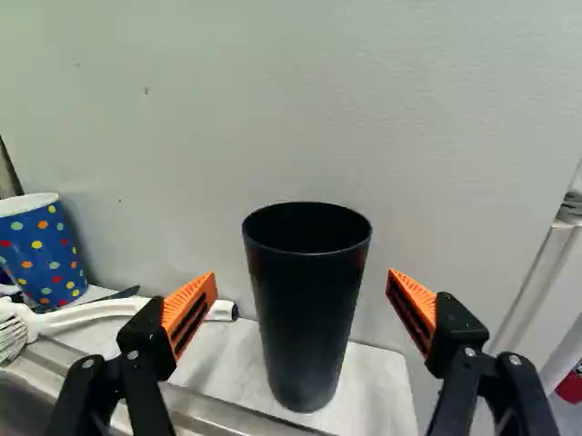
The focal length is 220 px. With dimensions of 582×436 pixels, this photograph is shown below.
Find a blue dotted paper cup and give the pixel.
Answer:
(42,252)

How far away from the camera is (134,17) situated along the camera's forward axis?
0.582 feet

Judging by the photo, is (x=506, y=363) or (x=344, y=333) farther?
(x=344, y=333)

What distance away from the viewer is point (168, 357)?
0.115 metres

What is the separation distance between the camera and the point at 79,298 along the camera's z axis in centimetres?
30.3

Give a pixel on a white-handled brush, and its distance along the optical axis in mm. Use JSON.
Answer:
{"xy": [95, 313], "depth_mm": 262}

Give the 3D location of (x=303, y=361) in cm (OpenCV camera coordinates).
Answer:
(0.2, 9.6, 15.4)

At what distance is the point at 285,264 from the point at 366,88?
14.1 centimetres

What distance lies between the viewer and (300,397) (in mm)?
176

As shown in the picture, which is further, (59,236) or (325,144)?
(59,236)

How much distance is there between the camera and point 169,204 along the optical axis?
0.800ft

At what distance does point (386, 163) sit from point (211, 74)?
163mm

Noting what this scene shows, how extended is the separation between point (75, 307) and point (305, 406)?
29.1 centimetres

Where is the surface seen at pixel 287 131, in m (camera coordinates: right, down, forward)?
(-0.011, -0.081, 0.183)

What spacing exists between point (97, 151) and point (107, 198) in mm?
57

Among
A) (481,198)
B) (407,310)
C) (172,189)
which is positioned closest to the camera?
(407,310)

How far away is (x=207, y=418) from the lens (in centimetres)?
18.3

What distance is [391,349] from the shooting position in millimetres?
247

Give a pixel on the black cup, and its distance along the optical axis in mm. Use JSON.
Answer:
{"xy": [306, 309], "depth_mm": 130}

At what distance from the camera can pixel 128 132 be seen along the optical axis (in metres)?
0.221
